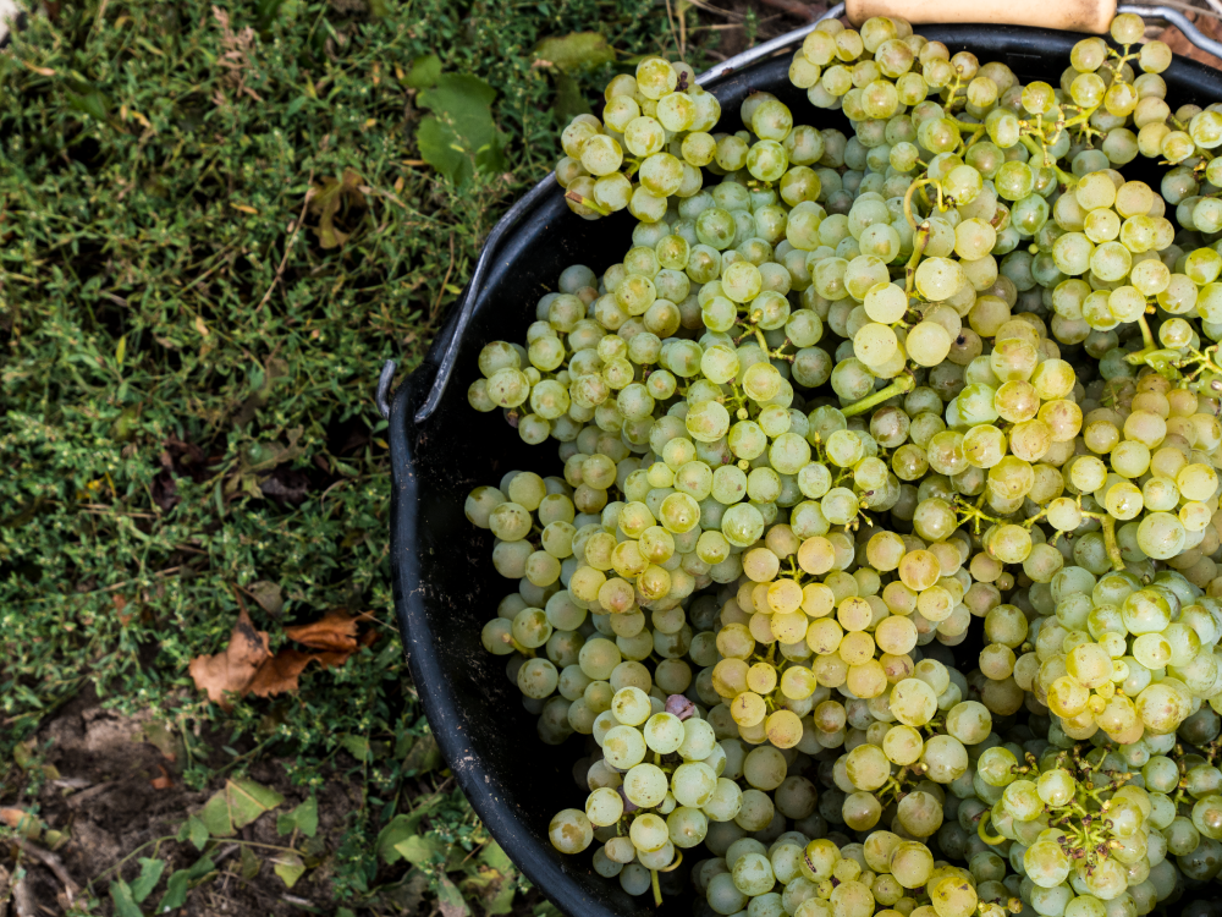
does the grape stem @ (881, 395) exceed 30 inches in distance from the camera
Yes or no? no
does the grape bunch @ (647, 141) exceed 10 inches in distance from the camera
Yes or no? yes
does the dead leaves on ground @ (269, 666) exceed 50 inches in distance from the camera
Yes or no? no
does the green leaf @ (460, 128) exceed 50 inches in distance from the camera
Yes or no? no
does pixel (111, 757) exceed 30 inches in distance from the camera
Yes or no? no
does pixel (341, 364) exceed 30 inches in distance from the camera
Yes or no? no
